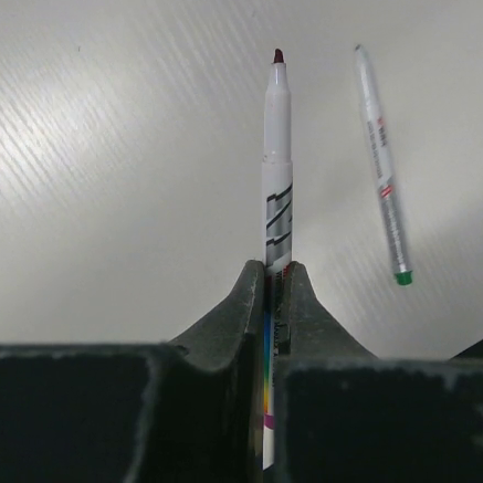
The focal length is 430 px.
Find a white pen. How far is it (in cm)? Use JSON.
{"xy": [377, 137], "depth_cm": 23.0}
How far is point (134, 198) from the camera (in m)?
0.224
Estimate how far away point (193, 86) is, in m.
0.222
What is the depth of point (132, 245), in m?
0.226
